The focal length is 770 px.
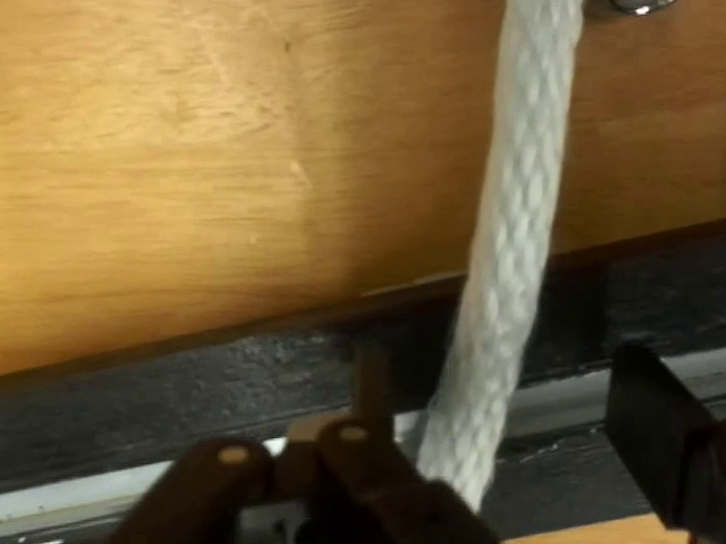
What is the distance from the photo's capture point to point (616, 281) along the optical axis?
178mm

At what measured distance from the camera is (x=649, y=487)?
14.5cm

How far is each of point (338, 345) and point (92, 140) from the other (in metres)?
0.103

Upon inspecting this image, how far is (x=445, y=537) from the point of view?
3.55 inches

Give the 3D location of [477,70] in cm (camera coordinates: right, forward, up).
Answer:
(3.2, 21.8, 5.6)

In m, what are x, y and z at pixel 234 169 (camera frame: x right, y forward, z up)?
(-0.038, 0.229, 0.030)

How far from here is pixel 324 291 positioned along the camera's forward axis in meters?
0.238

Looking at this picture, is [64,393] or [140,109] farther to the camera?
[140,109]

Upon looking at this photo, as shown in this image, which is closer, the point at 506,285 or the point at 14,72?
the point at 506,285

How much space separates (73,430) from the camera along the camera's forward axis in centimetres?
19.1

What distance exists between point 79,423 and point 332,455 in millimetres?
98

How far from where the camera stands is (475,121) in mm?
222

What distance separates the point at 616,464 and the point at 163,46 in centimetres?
16.7

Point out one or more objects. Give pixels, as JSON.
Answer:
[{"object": "rope", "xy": [516, 192]}]

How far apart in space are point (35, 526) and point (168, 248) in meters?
0.087

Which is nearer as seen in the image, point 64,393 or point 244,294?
point 64,393

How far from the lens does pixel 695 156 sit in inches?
8.74

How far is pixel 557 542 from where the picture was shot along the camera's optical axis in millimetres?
261
